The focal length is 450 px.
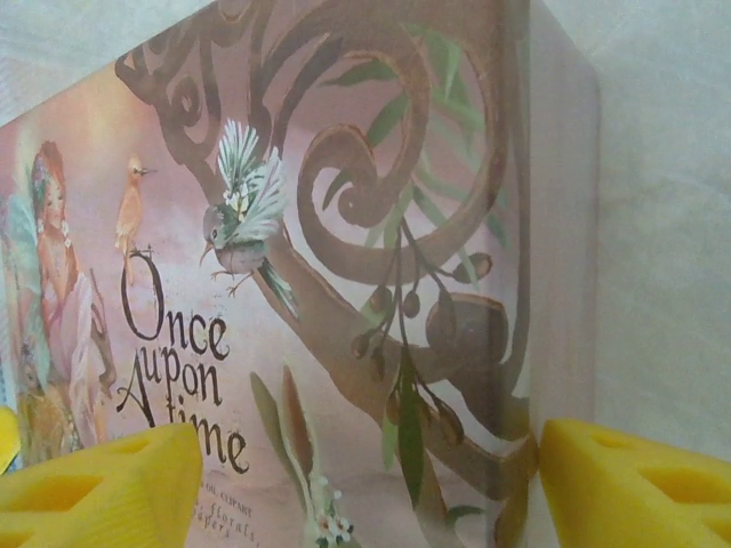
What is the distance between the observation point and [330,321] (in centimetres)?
8.5

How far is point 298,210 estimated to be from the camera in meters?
0.087

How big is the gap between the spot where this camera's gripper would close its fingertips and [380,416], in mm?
16

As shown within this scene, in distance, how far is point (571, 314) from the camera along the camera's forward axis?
4.06 inches

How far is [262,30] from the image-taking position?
8.9 cm

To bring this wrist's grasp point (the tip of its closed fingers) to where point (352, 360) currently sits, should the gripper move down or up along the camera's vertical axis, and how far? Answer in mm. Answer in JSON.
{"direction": "up", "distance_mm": 20}

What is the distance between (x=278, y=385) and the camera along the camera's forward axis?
0.096m

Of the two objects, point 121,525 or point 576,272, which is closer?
point 121,525

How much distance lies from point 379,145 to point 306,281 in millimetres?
30

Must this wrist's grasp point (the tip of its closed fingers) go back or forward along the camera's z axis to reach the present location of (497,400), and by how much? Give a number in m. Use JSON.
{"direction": "back", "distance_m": 0.025}

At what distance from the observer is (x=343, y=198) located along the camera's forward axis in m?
0.080

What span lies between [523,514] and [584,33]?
12.9 centimetres

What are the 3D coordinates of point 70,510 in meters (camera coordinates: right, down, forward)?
(-0.040, 0.033, 0.062)

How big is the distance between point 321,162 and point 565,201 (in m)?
0.052

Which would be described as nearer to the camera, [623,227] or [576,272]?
[576,272]

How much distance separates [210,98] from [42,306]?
13.6 cm

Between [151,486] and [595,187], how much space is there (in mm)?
128

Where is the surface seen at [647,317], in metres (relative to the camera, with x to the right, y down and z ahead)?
(0.082, 0.012, 0.127)

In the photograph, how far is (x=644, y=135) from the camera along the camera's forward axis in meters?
0.123

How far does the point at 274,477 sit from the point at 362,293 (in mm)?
51

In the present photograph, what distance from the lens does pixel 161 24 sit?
0.265 m

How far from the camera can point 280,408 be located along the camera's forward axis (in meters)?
0.096

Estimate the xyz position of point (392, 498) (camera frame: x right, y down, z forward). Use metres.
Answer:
(0.006, 0.040, 0.080)

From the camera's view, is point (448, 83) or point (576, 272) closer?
point (448, 83)

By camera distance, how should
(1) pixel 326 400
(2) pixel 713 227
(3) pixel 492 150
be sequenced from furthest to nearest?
(2) pixel 713 227, (1) pixel 326 400, (3) pixel 492 150

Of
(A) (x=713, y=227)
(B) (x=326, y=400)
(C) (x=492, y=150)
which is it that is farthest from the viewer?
(A) (x=713, y=227)

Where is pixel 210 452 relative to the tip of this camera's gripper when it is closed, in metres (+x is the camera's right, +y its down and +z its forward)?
(-0.041, 0.011, 0.024)
